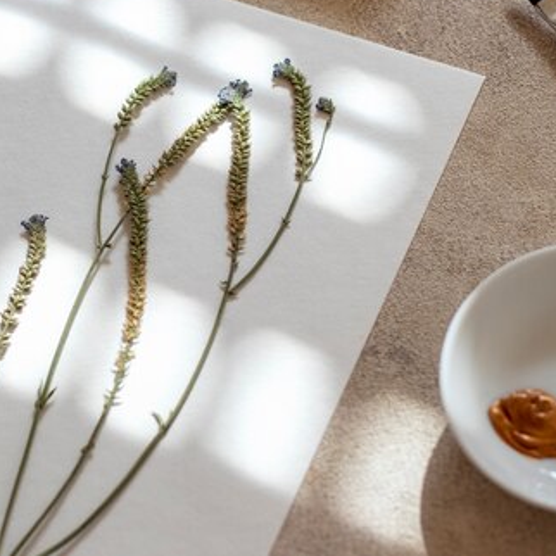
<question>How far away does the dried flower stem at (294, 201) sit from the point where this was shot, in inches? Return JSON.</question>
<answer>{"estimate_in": 31.2}</answer>
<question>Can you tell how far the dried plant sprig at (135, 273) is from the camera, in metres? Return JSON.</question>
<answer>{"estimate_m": 0.785}</answer>
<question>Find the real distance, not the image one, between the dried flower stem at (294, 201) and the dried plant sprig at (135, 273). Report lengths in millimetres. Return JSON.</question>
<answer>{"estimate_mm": 60}</answer>
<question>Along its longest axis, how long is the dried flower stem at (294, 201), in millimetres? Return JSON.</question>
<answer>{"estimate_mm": 74}</answer>
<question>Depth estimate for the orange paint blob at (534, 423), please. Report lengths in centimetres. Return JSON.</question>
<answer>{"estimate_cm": 73.9}</answer>
